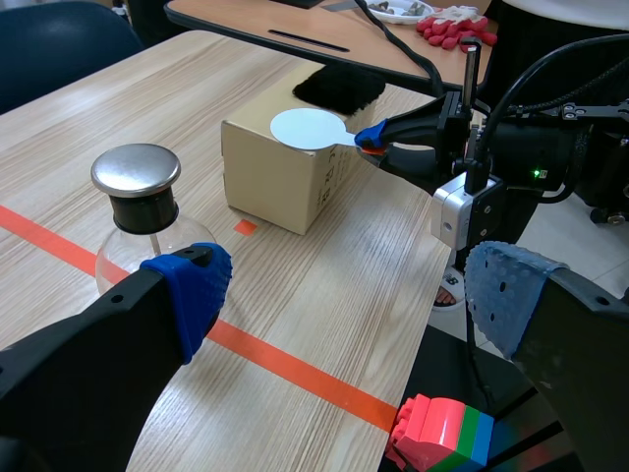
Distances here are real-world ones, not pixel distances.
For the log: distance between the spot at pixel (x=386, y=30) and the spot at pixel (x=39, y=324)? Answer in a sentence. Measured point to point, the spot at pixel (x=386, y=30) and the spot at pixel (x=39, y=324) are 790 millimetres apart.
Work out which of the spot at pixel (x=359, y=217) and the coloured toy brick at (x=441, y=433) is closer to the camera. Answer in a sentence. Depth-wise, of the spot at pixel (x=359, y=217) and the coloured toy brick at (x=441, y=433), the nearer is the coloured toy brick at (x=441, y=433).
